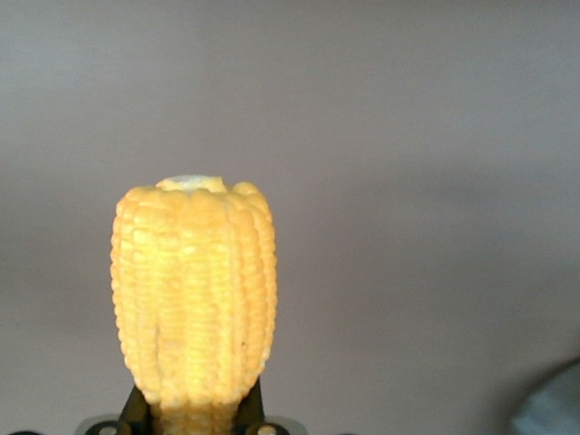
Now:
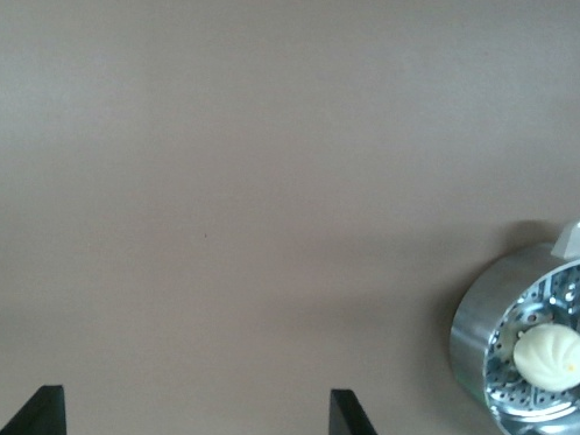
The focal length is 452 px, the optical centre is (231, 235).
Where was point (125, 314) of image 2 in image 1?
hidden
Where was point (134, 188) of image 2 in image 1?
hidden
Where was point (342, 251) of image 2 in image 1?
[401, 336]
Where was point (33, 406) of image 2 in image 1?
on the gripper
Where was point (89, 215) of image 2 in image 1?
hidden
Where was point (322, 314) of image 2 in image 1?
[371, 397]
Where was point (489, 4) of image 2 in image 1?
out of view
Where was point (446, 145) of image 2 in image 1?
[535, 233]
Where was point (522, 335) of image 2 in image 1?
out of view
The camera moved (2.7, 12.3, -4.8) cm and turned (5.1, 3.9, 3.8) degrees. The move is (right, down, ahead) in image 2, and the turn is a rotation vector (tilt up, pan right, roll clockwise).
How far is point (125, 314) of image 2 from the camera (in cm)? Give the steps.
Same point in image 1: hidden, so can't triangulate
Depth ≈ 54.4 cm
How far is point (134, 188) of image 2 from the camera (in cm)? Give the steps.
Same point in image 1: hidden, so can't triangulate
Depth ≈ 51.5 cm
